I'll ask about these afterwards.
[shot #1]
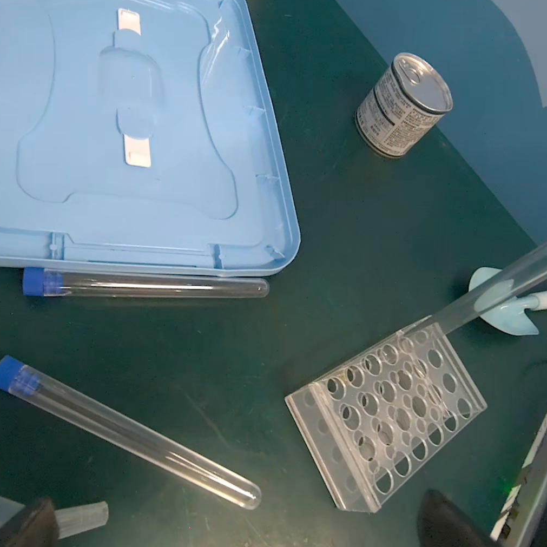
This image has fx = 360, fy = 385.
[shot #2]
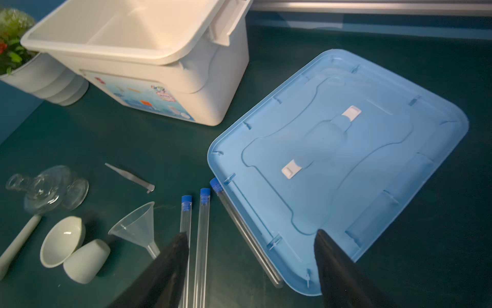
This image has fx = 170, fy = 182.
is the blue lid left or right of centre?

Right.

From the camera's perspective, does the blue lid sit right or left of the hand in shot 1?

Left.

